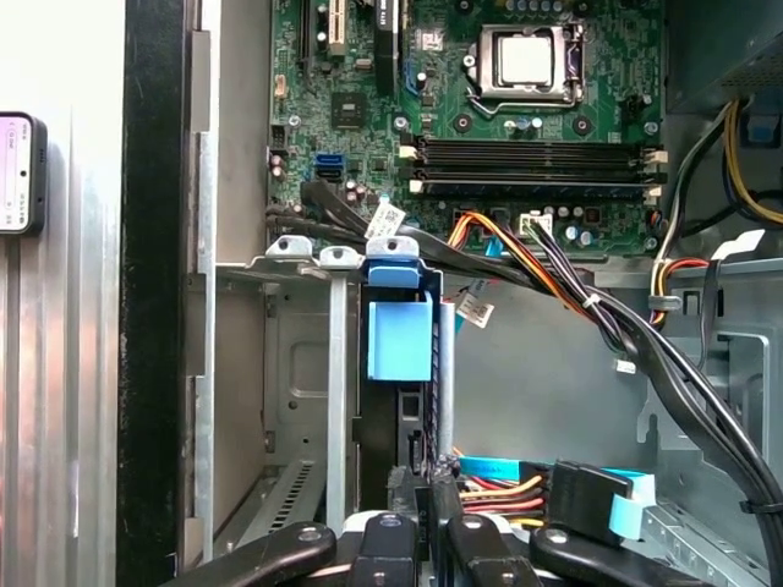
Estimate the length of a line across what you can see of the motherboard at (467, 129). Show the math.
Actual size: about 24.1 cm
Opposite edges: (270, 129), (660, 129)
Apparent size = 660 - 270 = 390 px
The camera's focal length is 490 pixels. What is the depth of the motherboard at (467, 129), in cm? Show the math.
Distance = focal length * actual size / apparent size = 490 * 24.1 / 390 = 30.3 cm
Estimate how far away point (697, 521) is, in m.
0.264
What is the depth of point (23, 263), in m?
0.317
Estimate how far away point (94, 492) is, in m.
0.319
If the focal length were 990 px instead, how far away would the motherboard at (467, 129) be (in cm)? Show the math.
Distance = focal length * actual size / apparent size = 990 * 24.1 / 390 = 61.2 cm
